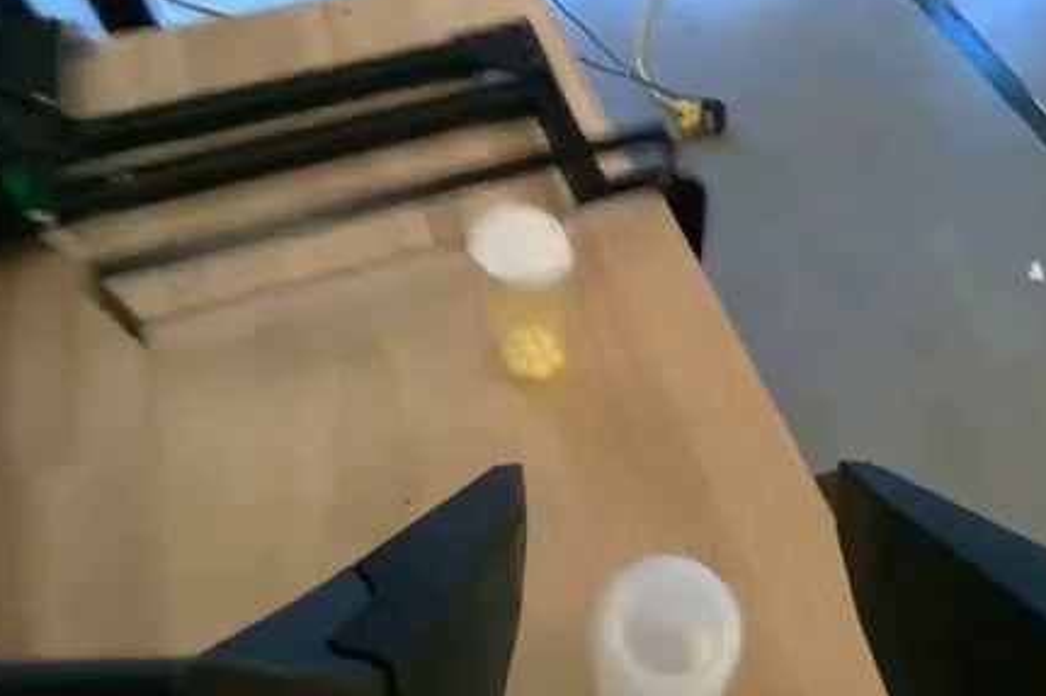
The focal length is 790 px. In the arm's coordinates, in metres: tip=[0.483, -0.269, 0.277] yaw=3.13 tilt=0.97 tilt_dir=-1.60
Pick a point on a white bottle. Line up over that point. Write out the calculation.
White bottle: pixel (663, 636)
Going straight down, the gripper lands at: (662, 638)
Error right in the picture ≈ 0.000 m
Error up in the picture ≈ 0.001 m
Picture right, in the arm's axes = (cos(yaw), sin(yaw)) = (cos(3.13), sin(3.13)) = (-1.000, 0.012)
Picture up, in the arm's axes = (-sin(yaw), cos(yaw)) = (-0.012, -1.000)
Move = error right * picture right + error up * picture up = 0.000 * (-1.000, 0.012) + 0.001 * (-0.012, -1.000) = (0.000, -0.001) m
New position = tip + move = (0.483, -0.269) + (0.000, -0.001) = (0.483, -0.270) m
Distance to move = sqrt(0.000^2 + (-0.001)^2) = 0.001 m
Lined up already (within 0.02 m)? 0.001 < 0.02, so yes
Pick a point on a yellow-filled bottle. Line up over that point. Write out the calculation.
Yellow-filled bottle: pixel (525, 287)
Going straight down, the gripper lands at: (662, 638)
Error right in the picture ≈ -0.035 m
Error up in the picture ≈ 0.096 m
Picture right, in the arm's axes = (cos(yaw), sin(yaw)) = (cos(3.13), sin(3.13)) = (-1.000, 0.012)
Picture up, in the arm's axes = (-sin(yaw), cos(yaw)) = (-0.012, -1.000)
Move = error right * picture right + error up * picture up = -0.035 * (-1.000, 0.012) + 0.096 * (-0.012, -1.000) = (0.034, -0.096) m
New position = tip + move = (0.483, -0.269) + (0.034, -0.096) = (0.517, -0.365) m
Distance to move = sqrt(0.034^2 + (-0.096)^2) = 0.102 m
Lined up already (within 0.02 m)? 0.102 >= 0.02, so no
